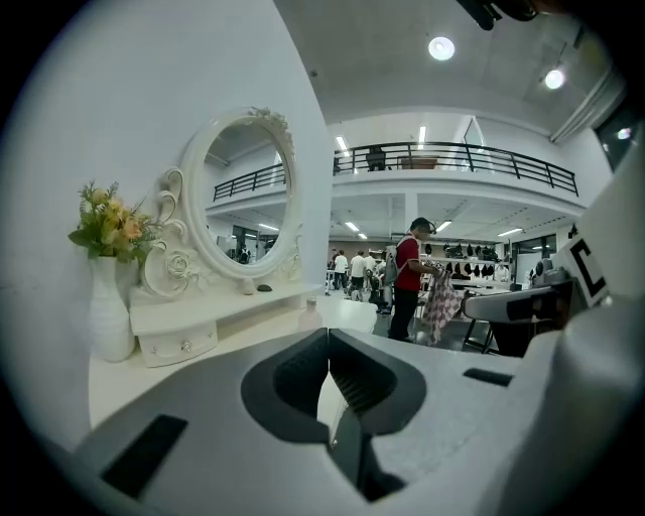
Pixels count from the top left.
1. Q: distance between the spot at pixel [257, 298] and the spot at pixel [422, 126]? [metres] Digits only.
4.91
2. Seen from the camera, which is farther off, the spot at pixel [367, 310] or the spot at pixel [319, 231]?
spot at pixel [319, 231]
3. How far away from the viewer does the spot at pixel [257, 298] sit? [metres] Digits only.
0.45
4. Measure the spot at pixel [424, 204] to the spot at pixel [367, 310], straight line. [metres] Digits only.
3.29
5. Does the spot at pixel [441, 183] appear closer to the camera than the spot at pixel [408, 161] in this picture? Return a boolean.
true
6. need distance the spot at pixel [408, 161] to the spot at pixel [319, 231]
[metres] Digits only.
3.05
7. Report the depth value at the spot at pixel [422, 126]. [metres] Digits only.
2.75
